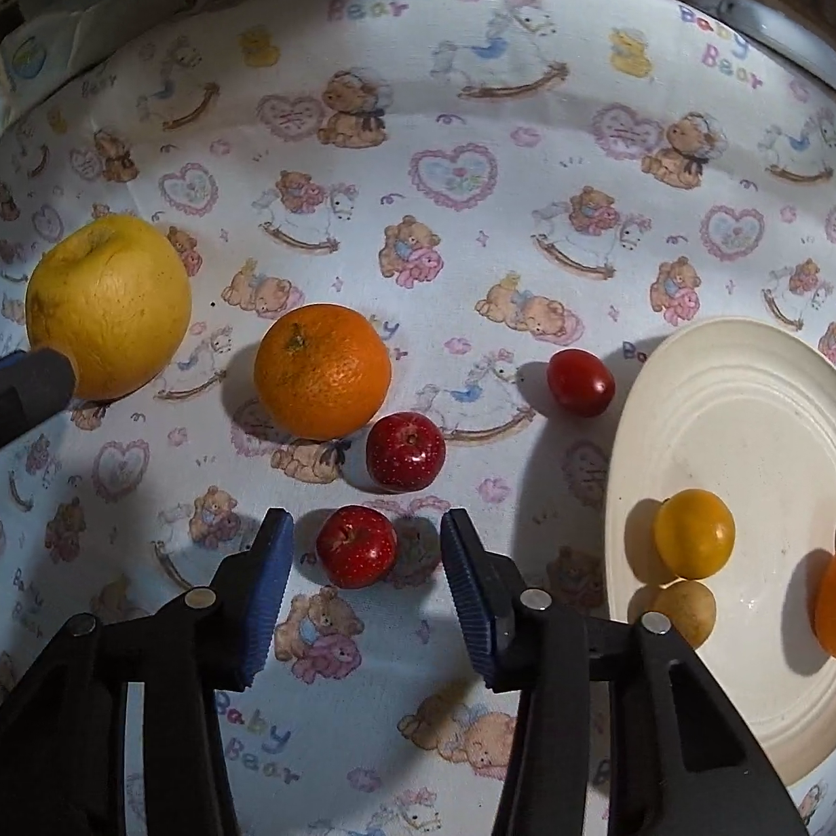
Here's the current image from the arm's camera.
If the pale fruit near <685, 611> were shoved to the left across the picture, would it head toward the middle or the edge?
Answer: the middle
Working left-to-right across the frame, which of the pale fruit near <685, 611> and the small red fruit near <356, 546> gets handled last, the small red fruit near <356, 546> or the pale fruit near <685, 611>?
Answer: the pale fruit
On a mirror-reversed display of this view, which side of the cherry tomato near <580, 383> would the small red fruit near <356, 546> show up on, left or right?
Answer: right
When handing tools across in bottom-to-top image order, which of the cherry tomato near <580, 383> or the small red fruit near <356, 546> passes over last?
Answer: the cherry tomato
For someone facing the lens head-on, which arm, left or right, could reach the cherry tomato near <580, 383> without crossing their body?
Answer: left
